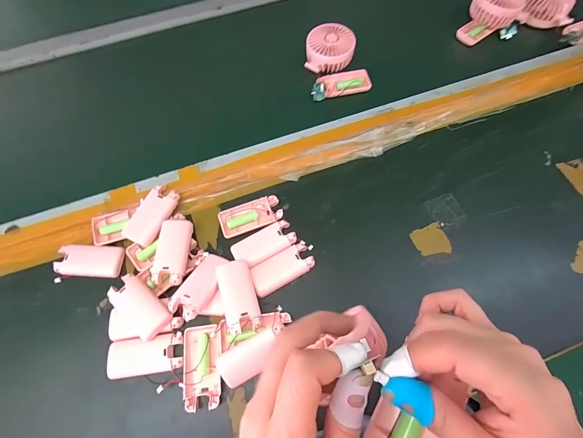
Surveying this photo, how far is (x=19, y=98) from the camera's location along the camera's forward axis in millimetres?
608

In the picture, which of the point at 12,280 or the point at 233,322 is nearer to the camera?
the point at 233,322

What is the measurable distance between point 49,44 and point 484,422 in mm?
852

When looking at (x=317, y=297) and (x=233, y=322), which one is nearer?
(x=233, y=322)

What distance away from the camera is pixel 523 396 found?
136 mm

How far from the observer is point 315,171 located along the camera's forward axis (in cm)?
50.1

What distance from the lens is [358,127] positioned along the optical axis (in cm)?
50.5

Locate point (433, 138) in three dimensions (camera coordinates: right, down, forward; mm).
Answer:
(247, -141, 518)

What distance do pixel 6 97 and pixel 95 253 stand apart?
0.454 meters

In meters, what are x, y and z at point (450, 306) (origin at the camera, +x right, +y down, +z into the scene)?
(0.108, 0.060, 0.203)

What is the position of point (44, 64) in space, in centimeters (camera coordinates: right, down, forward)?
(-48.8, -30.6, 58.8)

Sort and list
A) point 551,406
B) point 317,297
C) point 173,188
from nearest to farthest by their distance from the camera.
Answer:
point 551,406 → point 317,297 → point 173,188

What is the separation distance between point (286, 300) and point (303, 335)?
0.239 m

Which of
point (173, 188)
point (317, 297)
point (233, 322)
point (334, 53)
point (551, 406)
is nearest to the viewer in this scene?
point (551, 406)

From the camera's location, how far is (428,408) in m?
0.154

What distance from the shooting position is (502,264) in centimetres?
42.9

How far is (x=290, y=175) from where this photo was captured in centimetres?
49.6

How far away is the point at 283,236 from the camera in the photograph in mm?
439

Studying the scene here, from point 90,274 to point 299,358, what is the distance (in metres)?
0.400

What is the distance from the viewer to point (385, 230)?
0.453 metres

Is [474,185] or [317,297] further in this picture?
[474,185]

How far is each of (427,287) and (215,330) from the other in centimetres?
29.9

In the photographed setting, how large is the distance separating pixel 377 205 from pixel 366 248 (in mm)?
74
